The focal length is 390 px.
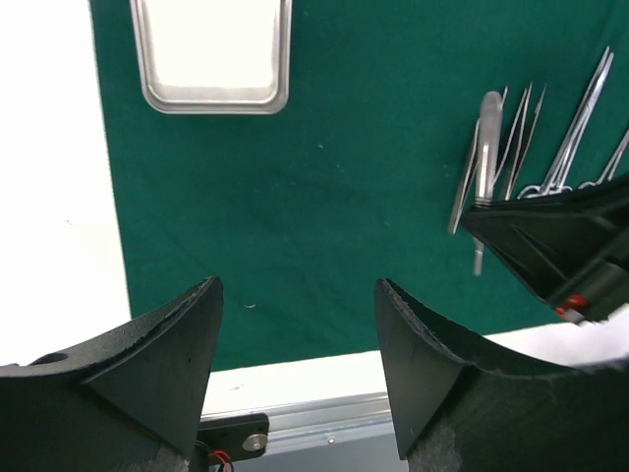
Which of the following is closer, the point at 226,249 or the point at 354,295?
the point at 226,249

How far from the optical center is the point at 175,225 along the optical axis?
0.985ft

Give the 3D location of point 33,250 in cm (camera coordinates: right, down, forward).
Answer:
(-20.5, 0.7, 28.1)

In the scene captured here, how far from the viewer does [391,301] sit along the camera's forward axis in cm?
11.7

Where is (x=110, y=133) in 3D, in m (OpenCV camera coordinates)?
(-0.135, -0.072, 0.256)

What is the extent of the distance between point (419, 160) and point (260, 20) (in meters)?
0.17

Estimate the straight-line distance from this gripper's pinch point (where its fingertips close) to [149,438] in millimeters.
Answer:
77

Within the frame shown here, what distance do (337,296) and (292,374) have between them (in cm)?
11.0

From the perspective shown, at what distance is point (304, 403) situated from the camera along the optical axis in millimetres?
454

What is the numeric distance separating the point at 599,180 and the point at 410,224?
222mm

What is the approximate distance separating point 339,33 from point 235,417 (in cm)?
39.6

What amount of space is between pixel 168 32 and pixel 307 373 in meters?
0.34

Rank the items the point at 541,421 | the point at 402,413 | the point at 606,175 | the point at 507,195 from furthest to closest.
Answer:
the point at 606,175, the point at 507,195, the point at 402,413, the point at 541,421

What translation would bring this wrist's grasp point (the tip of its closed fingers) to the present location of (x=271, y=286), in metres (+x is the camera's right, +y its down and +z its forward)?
(-0.032, 0.025, 0.205)

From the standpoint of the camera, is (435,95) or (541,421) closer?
(541,421)

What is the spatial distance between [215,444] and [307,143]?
0.35 m

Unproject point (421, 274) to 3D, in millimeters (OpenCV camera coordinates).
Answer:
(112, 35, 400)

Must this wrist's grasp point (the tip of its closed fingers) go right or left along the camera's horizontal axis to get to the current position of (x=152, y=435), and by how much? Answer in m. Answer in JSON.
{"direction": "left", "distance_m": 0.030}

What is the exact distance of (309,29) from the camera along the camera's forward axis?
259 mm

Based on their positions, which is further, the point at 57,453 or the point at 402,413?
the point at 402,413

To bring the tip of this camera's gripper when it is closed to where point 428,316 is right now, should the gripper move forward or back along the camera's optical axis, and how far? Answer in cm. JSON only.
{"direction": "back", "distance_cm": 4.8}

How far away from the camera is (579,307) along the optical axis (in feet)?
0.75

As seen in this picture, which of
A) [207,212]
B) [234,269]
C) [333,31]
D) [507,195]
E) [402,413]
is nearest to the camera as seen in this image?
[402,413]

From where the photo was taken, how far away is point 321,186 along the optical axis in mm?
319

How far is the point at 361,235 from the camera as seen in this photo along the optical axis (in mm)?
354

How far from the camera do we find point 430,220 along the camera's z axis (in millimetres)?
368

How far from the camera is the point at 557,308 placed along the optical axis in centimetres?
23.9
